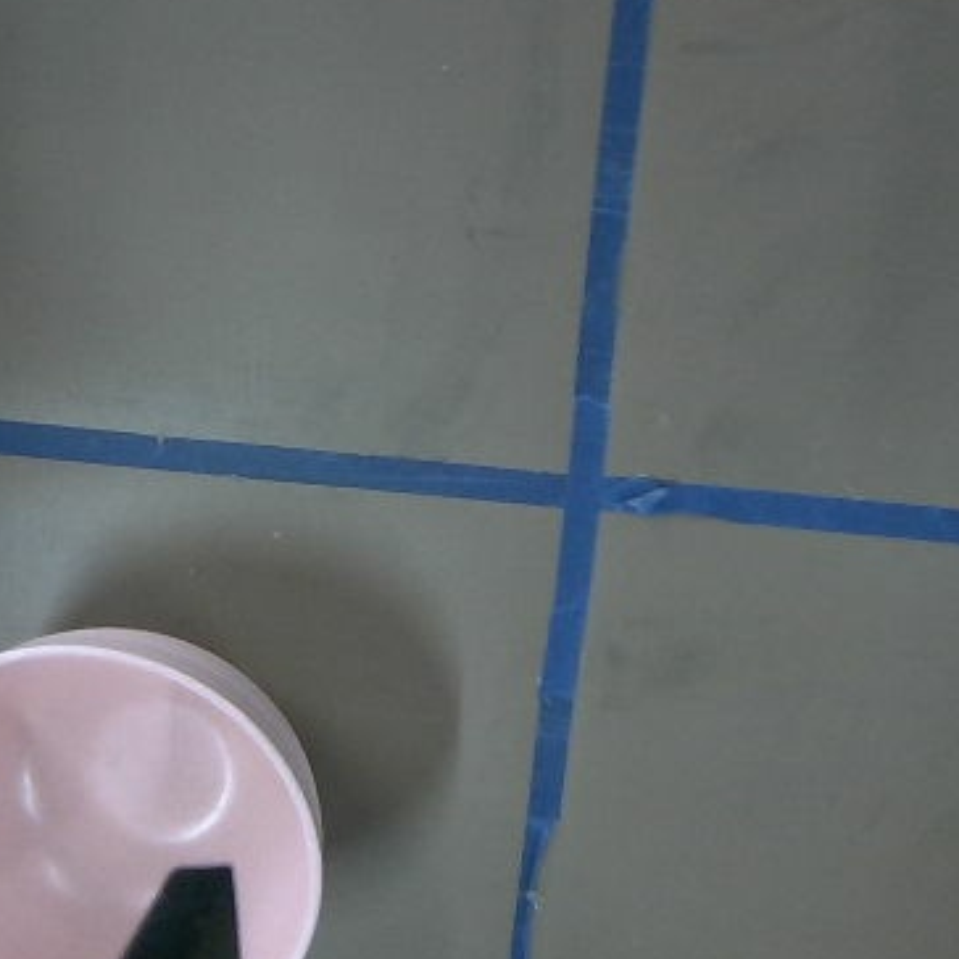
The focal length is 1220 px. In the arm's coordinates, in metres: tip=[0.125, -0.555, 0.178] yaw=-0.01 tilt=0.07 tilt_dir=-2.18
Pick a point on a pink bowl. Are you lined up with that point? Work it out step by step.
Pink bowl: pixel (80, 762)
Where the gripper would land: (584, 551)
Error right in the picture ≈ -0.147 m
Error up in the picture ≈ -0.060 m
Picture right, in the arm's axes = (cos(yaw), sin(yaw)) = (cos(-0.01), sin(-0.01)) = (1.000, -0.010)
Picture up, in the arm's axes = (-sin(yaw), cos(yaw)) = (0.010, 1.000)
Move = error right × picture right + error up × picture up = -0.147 × (1.000, -0.010) + (-0.060) × (0.010, 1.000) = (-0.148, -0.059) m
New position = tip + move = (0.125, -0.555) + (-0.148, -0.059) = (-0.023, -0.614) m
Distance to move = √((-0.148)² + (-0.059)²) = 0.159 m
Lined up (within 0.02 m)? 0.159 ≥ 0.02, so no
